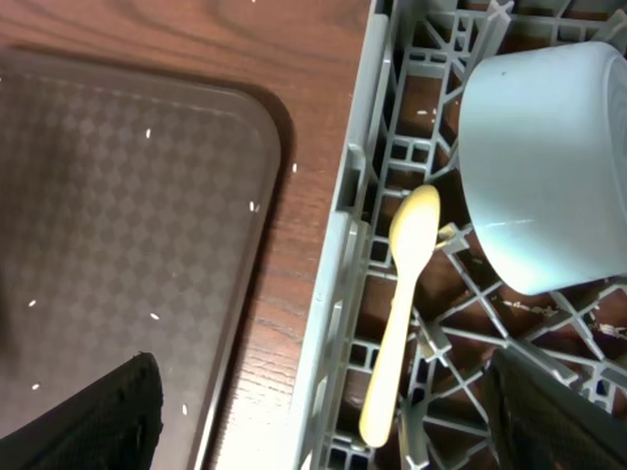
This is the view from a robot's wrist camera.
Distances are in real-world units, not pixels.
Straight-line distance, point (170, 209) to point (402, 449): 22.3 centimeters.
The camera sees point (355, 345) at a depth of 27.1 centimeters.
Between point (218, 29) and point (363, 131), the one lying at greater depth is point (218, 29).
